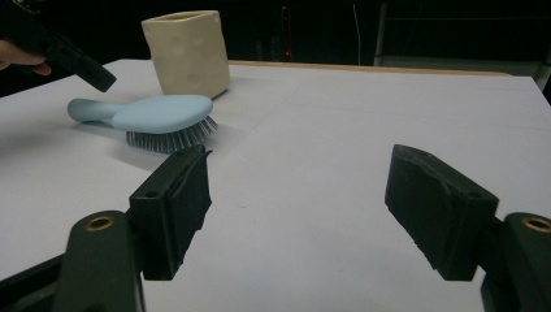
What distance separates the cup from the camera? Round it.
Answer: 13 in.
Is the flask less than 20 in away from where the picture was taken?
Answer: Not found.
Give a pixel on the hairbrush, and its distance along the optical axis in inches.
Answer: x=152, y=117, 10 in
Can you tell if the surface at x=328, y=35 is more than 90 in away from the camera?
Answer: Nope.
